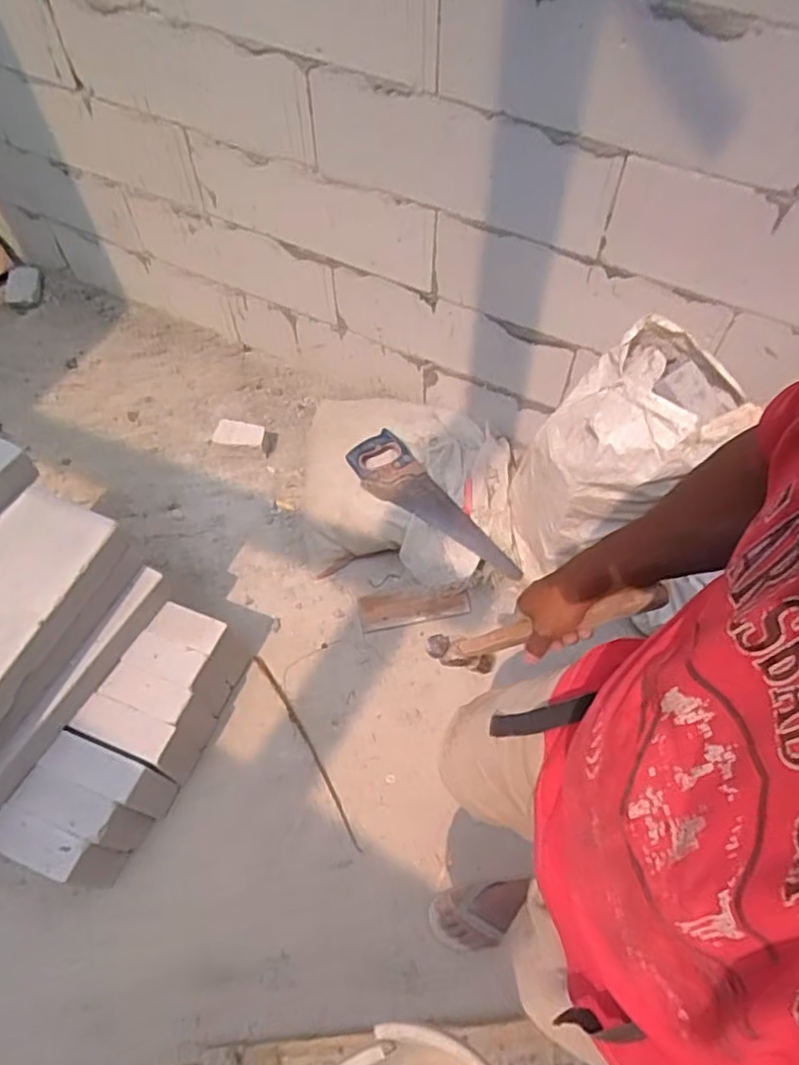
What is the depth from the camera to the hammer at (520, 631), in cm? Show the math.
Opposite edges: (431, 657), (668, 600)
Actual size across the view ≈ 27.5 cm
Size in the image = √((668 - 431)² + (657 - 600)²) = 244 px
Focal length ≈ 680 px
Distance from the camera = focal length · actual size / size in the image = 680 · 27.5 / 244 = 76.6 cm
